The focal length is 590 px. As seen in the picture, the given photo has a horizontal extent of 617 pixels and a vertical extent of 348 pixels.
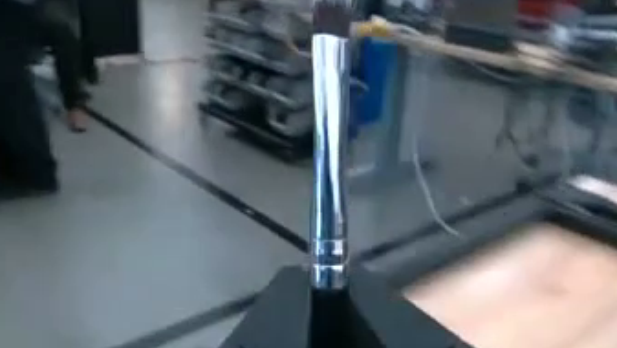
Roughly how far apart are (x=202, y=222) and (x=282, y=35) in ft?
3.23

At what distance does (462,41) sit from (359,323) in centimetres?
218.8

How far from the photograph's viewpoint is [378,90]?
11.215 feet

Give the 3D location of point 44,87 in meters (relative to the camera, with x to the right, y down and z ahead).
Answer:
(-1.598, -0.527, 3.512)

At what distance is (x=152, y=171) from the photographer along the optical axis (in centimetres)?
285.2

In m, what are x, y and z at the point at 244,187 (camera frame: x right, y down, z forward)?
(-0.301, 0.065, 2.738)

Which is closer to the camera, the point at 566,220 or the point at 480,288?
the point at 480,288

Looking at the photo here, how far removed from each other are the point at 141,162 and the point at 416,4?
1498mm

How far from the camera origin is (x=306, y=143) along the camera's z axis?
3.10 m

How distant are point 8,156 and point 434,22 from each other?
1894 millimetres

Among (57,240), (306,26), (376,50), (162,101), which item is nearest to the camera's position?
(57,240)

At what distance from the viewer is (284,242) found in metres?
2.28

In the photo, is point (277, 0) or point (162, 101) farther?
point (162, 101)

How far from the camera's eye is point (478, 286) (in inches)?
21.88

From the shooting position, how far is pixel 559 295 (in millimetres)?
548

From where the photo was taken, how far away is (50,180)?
2.61 m

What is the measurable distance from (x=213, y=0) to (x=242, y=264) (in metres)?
1.83

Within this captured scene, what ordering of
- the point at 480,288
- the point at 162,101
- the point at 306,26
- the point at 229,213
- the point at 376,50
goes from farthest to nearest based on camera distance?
the point at 162,101, the point at 376,50, the point at 306,26, the point at 229,213, the point at 480,288

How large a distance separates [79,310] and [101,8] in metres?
2.69

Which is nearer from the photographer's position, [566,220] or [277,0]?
[566,220]

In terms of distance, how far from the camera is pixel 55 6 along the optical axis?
3.22m

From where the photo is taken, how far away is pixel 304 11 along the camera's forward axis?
2727mm

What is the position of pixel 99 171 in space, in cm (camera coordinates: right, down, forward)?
(-101.0, -1.3, 281.1)
